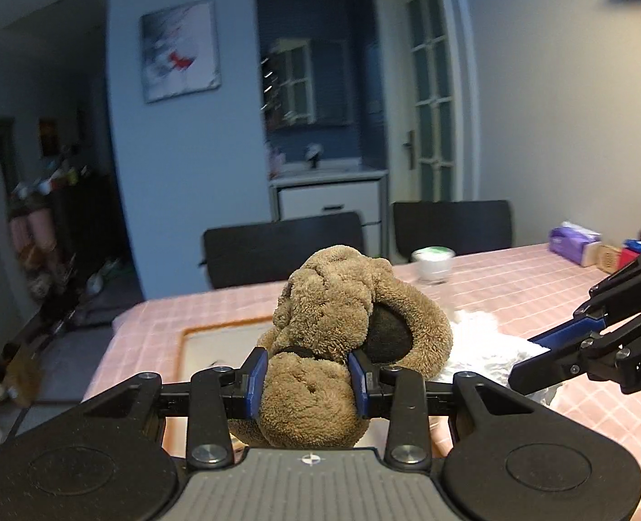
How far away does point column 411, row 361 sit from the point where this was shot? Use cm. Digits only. 14.2
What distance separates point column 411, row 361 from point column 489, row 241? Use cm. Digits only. 94.9
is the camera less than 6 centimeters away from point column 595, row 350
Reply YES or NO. NO
